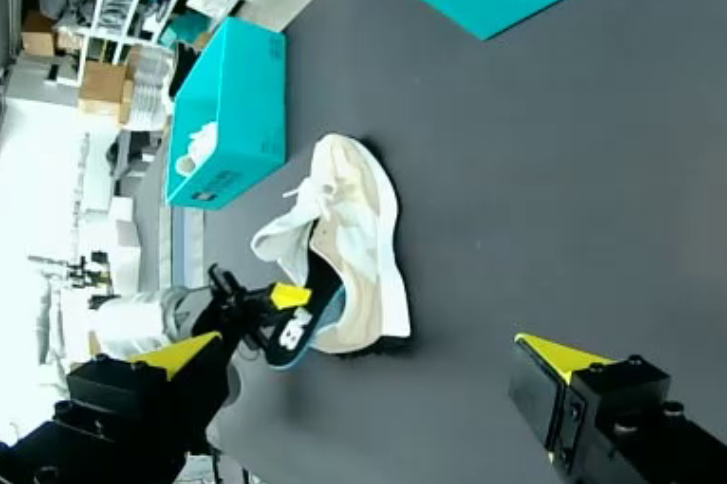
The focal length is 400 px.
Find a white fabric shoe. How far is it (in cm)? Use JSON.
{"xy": [340, 217], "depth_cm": 44.9}
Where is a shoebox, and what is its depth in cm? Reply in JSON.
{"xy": [232, 88], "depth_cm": 67.3}
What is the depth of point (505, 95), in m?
0.390
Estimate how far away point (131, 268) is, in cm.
189.9
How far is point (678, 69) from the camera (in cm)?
25.3
